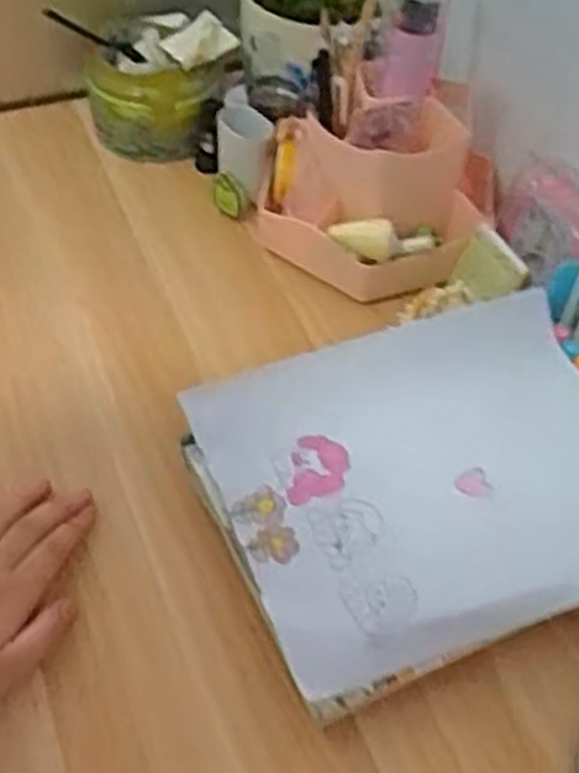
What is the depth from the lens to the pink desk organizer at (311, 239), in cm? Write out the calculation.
Opposite edges: (252, 216), (466, 99)
Real span across the view ≈ 18.6 cm
Apparent span = √((466 - 252)² + (216 - 99)²) = 244 px
Focal length ≈ 910 px
Distance = focal length × real span / apparent span = 910 × 18.6 / 244 = 69.4 cm
